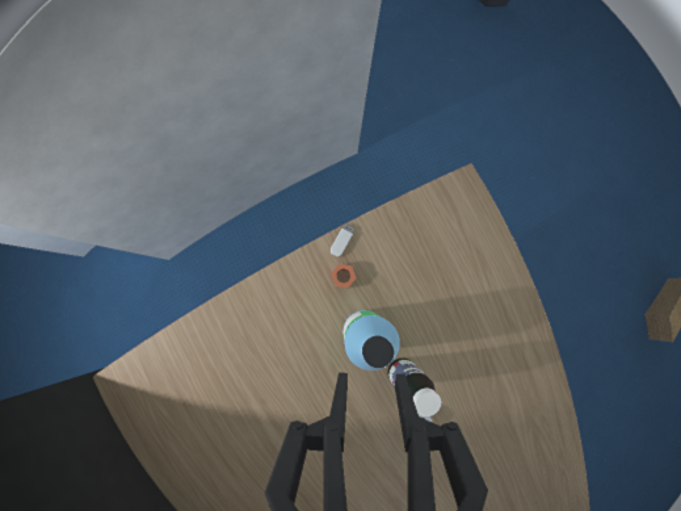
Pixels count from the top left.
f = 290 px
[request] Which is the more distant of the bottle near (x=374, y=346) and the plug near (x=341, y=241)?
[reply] the plug
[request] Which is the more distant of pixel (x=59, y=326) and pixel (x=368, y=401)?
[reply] pixel (x=59, y=326)
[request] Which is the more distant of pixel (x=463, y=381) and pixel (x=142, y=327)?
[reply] pixel (x=142, y=327)
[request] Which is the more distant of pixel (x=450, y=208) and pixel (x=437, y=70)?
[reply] pixel (x=437, y=70)
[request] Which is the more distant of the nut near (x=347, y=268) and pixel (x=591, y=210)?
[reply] pixel (x=591, y=210)
